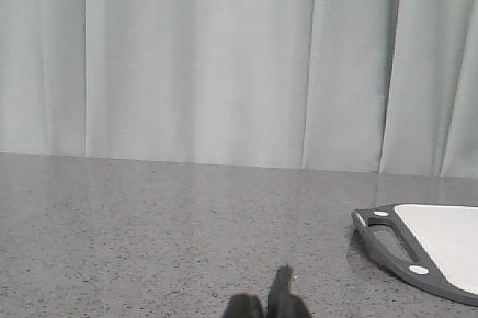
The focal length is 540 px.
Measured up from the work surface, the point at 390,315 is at zero centimetres.
